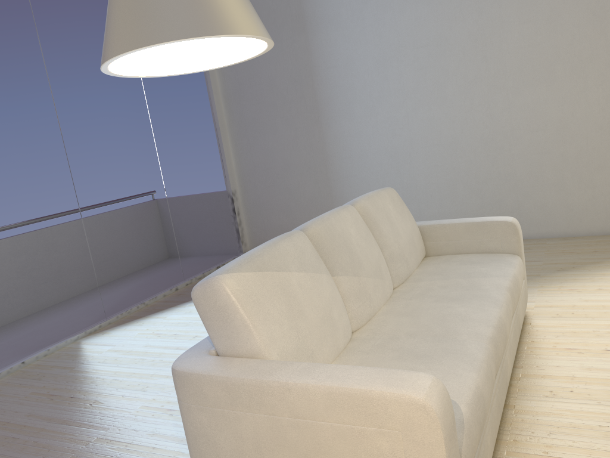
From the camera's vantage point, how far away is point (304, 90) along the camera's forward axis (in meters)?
5.40

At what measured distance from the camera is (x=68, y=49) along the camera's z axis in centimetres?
417

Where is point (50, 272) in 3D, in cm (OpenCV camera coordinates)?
(-188, 32, 391)

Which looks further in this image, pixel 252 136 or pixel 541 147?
pixel 252 136

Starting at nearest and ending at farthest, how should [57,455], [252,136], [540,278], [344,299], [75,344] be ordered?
1. [344,299]
2. [57,455]
3. [540,278]
4. [75,344]
5. [252,136]

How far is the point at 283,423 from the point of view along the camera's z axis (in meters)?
1.51

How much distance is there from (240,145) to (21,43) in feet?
8.20

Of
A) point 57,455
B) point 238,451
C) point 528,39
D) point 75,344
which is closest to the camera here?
point 238,451

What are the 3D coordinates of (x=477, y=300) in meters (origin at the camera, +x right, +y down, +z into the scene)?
(0.77, 0.32, 2.37)

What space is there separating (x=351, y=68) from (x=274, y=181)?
57.5 inches

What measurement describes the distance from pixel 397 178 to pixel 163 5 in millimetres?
4882

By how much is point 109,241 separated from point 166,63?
416 centimetres

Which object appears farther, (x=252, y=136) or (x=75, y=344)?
(x=252, y=136)

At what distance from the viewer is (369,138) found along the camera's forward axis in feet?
17.1

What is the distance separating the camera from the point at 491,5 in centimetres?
446

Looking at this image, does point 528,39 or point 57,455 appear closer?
point 57,455

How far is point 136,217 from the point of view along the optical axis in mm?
4684

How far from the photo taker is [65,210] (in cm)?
405

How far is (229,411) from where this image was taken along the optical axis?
1.60m

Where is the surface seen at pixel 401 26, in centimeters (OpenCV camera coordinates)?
(88, -185, 483)

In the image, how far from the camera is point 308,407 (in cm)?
146

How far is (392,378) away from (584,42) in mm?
3953

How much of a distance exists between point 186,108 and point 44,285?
2351 mm
